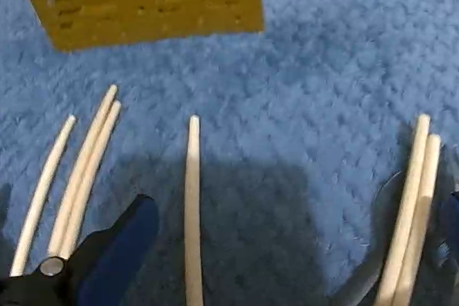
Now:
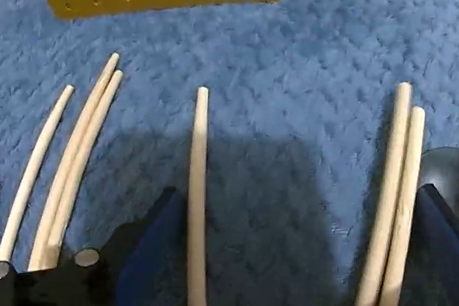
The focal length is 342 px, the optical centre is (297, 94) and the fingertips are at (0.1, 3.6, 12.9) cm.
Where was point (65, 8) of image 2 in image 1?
[64, 40]
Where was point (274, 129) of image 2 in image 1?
[260, 153]
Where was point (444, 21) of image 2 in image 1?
[422, 43]
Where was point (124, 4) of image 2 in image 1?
[119, 37]
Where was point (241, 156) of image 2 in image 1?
[231, 178]
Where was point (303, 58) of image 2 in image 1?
[287, 86]
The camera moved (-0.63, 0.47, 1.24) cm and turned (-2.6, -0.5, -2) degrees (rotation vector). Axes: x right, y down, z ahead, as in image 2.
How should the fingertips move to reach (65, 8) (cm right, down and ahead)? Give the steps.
In image 1: (64, 40)
Lens distortion: too large to triangulate
Depth by eye: about 17.5 cm
Right of the camera: about -14.7 cm
Down from the camera: about -5.5 cm
Offset = (right, down, depth) - fingertips = (-14.7, -5.5, 17.5) - (0.1, 3.6, 12.9) = (-14.8, -9.1, 4.6) cm
If I closed now, would that point be between the fingertips? no
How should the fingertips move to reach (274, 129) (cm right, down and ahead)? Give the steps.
In image 1: (260, 153)
Lens distortion: small
Corrected for the turn = (260, 153) rotated by (2.6, 0.5, 2) degrees = (262, 136)
Disparity in x = 262 - 274 = -12 px
Pixels from centre = 262 - 297 = -35 px
Depth = (focal length * move right - pixels from centre * move ahead) / disparity = (342 * (-0.63) - (-35) * 1.24) / (-12) = (-215.46 - (-43.4)) / (-12) = -172.06 / (-12) = 14.3 cm
Right of the camera = (x - centre x) * depth / focal length = (274 - 297) * 14.3 / 342 = -1.0 cm
Down from the camera = (y - centre y) * depth / focal length = (129 - 94) * 14.3 / 342 = 1.5 cm
Offset = (right, down, depth) - fingertips = (-1.0, 1.5, 14.3) - (0.1, 3.6, 12.9) = (-1.1, -2.1, 1.4) cm
If I closed now, would that point be between the fingertips? no
